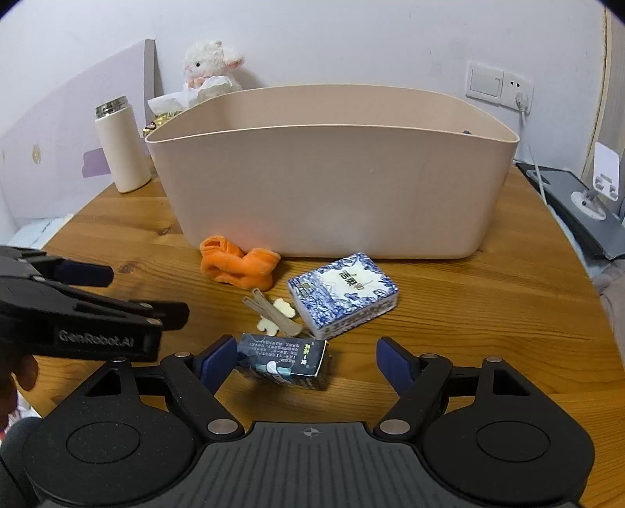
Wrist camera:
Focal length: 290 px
distance from camera to pixel 465,339: 18cm
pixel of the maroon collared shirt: no maroon collared shirt visible
pixel of the plain white painted wall: 332,43
